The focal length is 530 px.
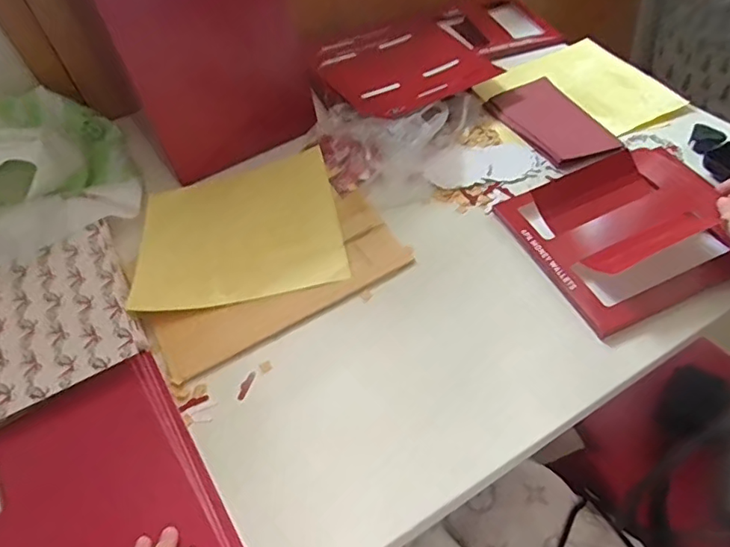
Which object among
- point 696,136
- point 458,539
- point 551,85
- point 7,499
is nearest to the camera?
point 7,499

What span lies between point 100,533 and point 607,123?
729 mm

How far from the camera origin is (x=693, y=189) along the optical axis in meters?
0.547

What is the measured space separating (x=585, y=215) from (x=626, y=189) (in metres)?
0.058

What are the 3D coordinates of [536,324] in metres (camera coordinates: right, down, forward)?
(0.168, 0.050, 0.499)

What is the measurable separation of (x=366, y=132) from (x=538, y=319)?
317 mm

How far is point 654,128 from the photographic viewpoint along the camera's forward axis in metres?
0.644

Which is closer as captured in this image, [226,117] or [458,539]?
[458,539]

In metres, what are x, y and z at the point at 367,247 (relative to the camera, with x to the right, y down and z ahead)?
(0.005, -0.029, 0.578)

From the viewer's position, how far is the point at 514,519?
18.79 inches

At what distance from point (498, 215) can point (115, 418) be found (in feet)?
1.380

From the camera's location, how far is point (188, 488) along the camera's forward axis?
417 mm

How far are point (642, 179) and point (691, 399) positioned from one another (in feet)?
1.010

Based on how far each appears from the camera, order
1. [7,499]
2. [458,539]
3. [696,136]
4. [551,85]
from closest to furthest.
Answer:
[7,499]
[458,539]
[696,136]
[551,85]

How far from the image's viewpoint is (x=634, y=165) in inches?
21.82

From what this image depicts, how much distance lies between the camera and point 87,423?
0.463m

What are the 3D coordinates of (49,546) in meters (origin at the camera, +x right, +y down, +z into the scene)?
(-0.230, 0.202, 0.409)

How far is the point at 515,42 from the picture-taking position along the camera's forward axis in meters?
0.823

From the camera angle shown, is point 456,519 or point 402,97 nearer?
point 456,519

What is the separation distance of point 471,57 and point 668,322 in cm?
46.2

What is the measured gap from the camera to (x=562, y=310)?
49.1cm

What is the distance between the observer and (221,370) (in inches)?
19.70

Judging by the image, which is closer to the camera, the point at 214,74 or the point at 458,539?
the point at 458,539
